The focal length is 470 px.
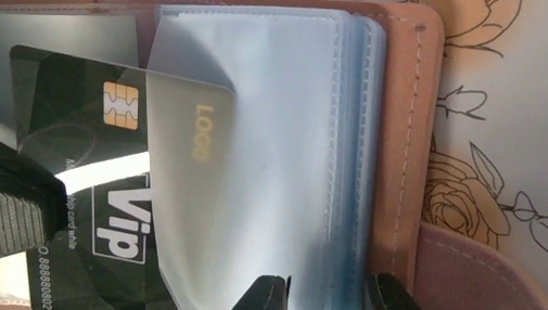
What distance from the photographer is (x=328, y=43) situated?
3.23 inches

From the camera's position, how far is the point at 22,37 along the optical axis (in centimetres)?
13.2

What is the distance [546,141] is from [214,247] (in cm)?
8.0

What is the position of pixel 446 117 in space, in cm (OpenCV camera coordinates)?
(3.1, -0.7, 8.1)

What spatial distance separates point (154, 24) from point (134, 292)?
7.6cm

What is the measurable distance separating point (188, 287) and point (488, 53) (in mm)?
98

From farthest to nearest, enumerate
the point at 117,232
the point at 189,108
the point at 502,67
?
the point at 117,232
the point at 189,108
the point at 502,67

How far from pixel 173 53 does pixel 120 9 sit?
2.6cm

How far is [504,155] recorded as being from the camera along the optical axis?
0.075m

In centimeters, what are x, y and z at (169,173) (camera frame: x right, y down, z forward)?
(-2.5, 0.5, 11.8)

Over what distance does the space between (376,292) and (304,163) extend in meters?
0.028

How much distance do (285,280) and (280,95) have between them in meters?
0.041

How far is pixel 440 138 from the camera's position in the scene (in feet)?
0.271

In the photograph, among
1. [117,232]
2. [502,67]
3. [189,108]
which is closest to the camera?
[502,67]

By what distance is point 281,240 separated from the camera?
0.102 meters

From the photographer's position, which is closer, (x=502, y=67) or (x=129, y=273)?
(x=502, y=67)

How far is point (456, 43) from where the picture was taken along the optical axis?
0.250 feet

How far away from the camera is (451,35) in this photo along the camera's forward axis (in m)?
0.076

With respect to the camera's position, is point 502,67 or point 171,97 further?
point 171,97

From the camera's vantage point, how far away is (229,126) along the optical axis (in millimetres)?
105

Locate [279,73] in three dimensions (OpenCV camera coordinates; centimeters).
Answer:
(0.1, -1.6, 9.1)

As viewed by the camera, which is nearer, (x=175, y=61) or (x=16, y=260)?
(x=175, y=61)

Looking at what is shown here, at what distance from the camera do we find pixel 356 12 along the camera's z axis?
0.277 feet
